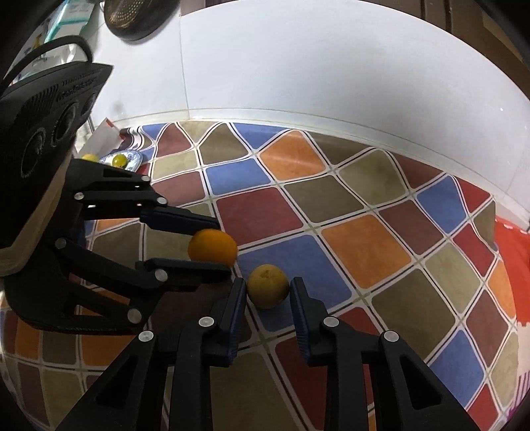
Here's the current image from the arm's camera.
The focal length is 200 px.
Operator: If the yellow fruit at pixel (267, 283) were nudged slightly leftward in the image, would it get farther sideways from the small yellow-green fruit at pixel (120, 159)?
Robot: no
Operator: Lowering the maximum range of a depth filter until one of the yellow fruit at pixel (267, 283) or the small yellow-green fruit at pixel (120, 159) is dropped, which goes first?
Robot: the small yellow-green fruit
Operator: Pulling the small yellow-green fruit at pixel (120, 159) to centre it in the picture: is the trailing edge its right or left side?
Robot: left
